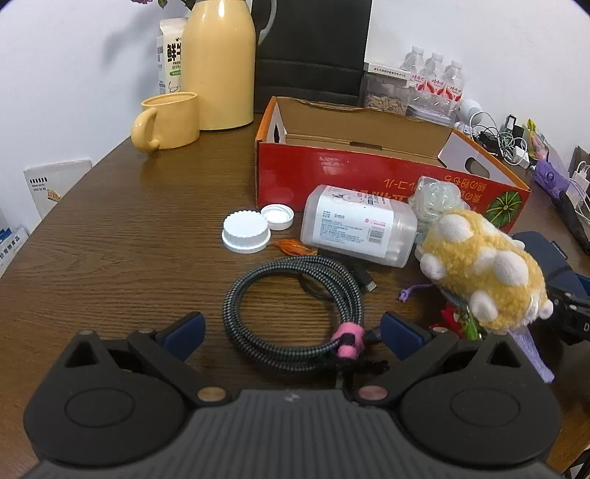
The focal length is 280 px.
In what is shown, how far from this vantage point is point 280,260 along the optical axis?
20.4cm

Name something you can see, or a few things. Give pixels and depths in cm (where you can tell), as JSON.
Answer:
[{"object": "yellow mug", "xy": [169, 122], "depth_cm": 35.3}, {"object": "clear jar", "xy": [359, 225]}, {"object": "coiled braided cable", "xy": [236, 306]}, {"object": "pink tie", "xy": [348, 352]}, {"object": "yellow-and-white plush toy", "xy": [479, 269], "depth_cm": 13.9}, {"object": "yellow jug", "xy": [219, 63], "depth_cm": 37.2}]

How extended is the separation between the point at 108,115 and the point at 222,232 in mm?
749

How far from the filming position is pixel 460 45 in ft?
1.662

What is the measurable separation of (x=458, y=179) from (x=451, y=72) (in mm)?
580

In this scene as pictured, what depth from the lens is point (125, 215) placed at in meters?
0.251

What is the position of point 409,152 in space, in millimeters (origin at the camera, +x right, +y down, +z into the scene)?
(208, -169, 445)

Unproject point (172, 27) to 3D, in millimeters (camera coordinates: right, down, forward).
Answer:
(-240, -436, 377)

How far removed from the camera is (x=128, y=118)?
64.2cm

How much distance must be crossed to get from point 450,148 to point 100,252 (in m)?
0.534

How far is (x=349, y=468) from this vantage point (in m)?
0.036

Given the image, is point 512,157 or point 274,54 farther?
point 512,157

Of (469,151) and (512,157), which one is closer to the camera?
(469,151)

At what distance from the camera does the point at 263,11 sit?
1.384 feet

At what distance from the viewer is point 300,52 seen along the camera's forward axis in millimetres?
483

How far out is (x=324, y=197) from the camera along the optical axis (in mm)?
201

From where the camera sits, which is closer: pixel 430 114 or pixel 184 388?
pixel 184 388

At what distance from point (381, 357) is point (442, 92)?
72.0 centimetres
